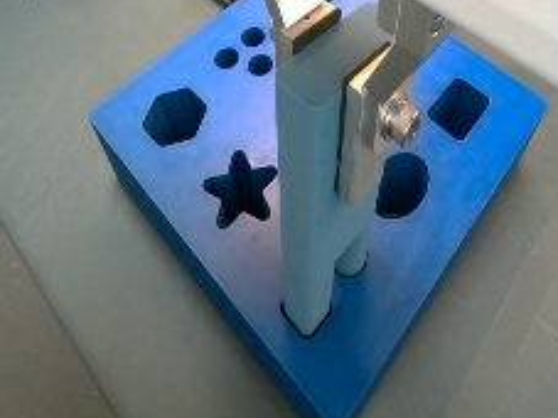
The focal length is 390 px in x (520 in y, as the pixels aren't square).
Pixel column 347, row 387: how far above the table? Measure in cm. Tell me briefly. It's 4.9 centimeters up.
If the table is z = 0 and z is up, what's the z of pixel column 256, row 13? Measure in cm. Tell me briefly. It's 4.8 centimeters up.
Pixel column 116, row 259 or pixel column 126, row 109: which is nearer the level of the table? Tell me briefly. It's pixel column 116, row 259.
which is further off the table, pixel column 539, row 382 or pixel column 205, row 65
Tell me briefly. Pixel column 205, row 65 is higher.
